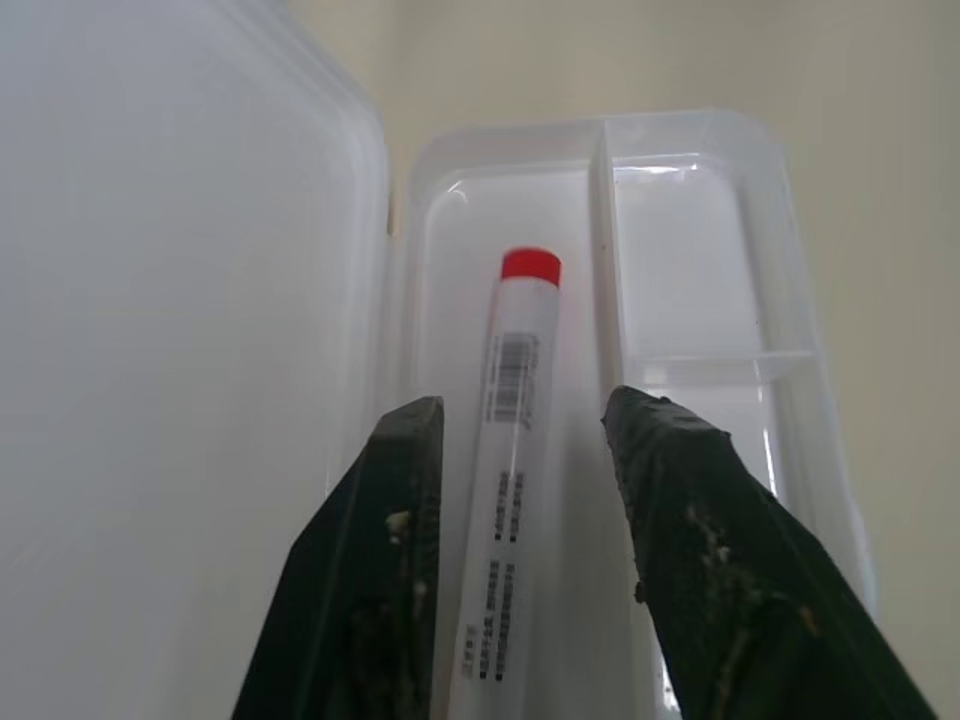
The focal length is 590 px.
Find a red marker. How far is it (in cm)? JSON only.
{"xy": [515, 435], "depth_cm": 11.6}
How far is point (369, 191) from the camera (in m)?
0.141
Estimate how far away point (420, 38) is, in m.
0.173
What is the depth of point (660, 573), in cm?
8.0
